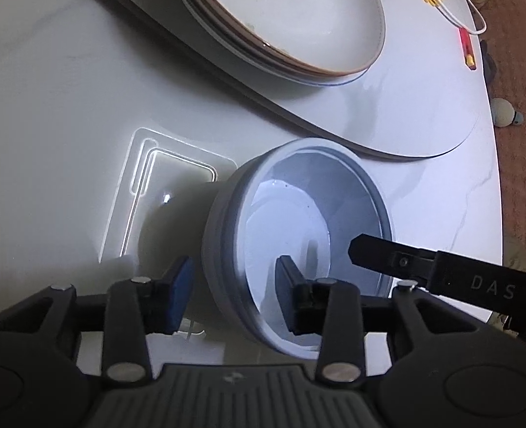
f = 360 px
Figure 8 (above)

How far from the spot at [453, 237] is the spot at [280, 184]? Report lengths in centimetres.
~31.2 centimetres
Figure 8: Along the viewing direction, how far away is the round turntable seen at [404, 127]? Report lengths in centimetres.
~34.6 centimetres
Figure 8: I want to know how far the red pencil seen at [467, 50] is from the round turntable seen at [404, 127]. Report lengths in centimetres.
~29.9 centimetres
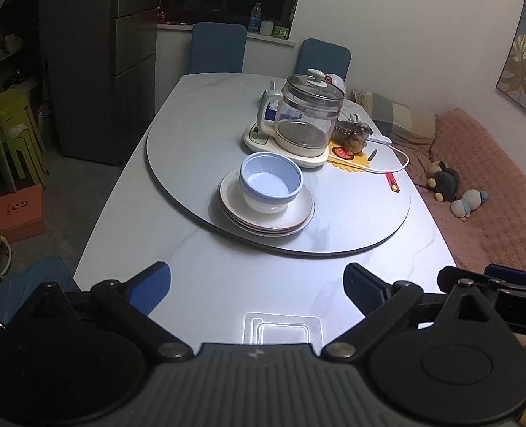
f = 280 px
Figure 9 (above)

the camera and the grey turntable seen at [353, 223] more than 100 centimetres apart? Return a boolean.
false
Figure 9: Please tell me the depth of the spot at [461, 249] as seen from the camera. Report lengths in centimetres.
~121.9 centimetres
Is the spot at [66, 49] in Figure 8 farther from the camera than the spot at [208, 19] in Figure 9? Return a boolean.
false
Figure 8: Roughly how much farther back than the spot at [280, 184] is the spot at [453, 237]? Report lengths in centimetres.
~20.6 centimetres
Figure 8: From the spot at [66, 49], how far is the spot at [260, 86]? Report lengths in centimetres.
~13.7 centimetres
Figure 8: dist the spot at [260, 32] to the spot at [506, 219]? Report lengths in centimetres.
~145.3 centimetres
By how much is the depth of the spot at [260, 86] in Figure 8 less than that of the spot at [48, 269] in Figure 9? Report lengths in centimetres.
50.5 centimetres
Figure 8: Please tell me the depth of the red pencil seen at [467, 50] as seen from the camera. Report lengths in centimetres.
~49.2 centimetres
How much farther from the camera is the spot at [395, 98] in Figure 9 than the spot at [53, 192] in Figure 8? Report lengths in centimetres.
173.5 centimetres
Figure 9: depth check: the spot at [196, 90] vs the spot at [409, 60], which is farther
the spot at [409, 60]
